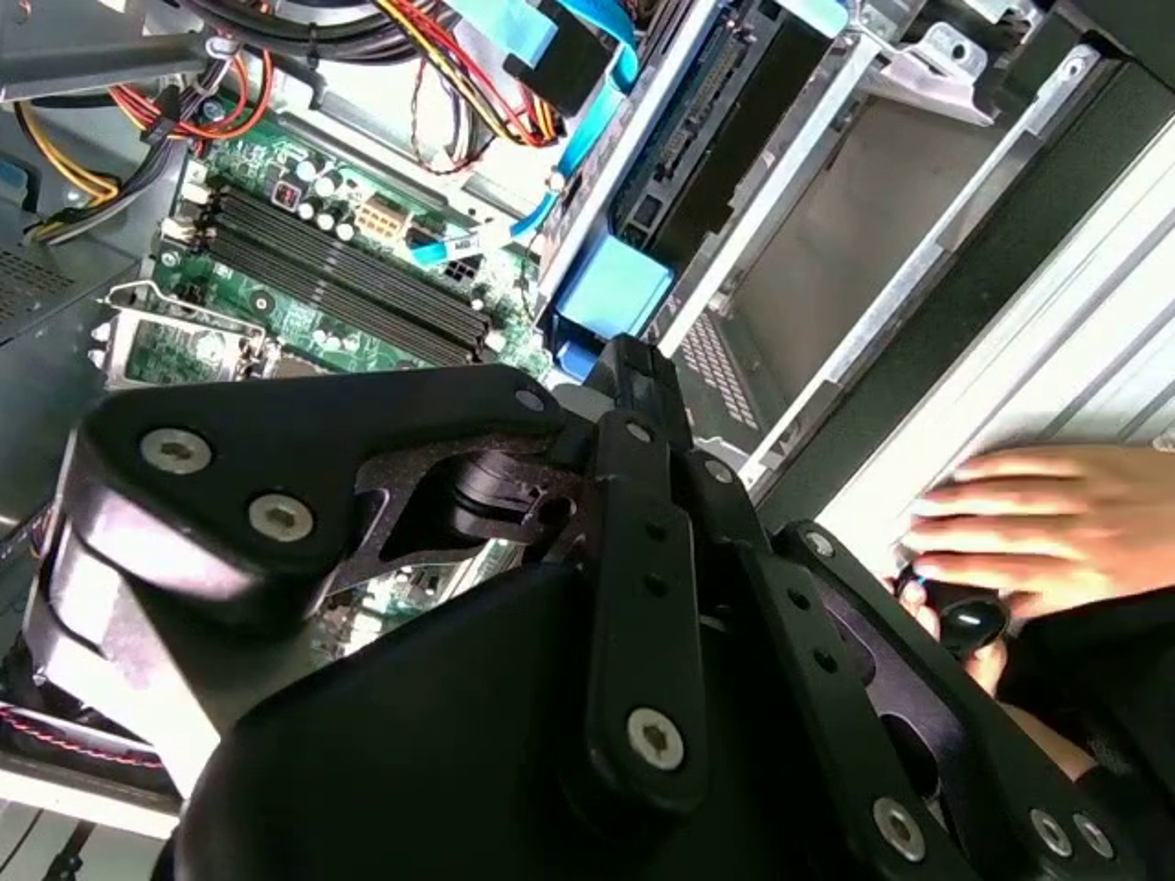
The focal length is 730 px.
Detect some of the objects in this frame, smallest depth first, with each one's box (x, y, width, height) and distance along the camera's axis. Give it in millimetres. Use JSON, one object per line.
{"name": "blue plastic latch", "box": [556, 235, 116, 105], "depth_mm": 201}
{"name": "blue plastic latch", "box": [556, 341, 43, 41], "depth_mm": 206}
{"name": "red and yellow wire", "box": [375, 0, 179, 147], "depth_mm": 240}
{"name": "black cable bundle", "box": [178, 0, 279, 64], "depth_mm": 259}
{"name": "red and yellow wire", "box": [521, 86, 37, 57], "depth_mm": 262}
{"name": "red and yellow wire", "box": [110, 51, 164, 88], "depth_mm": 268}
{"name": "black cable bundle", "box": [31, 92, 85, 18], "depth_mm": 307}
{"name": "black cable bundle", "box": [39, 139, 148, 107], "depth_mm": 308}
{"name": "green motherboard", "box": [125, 119, 426, 266], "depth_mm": 315}

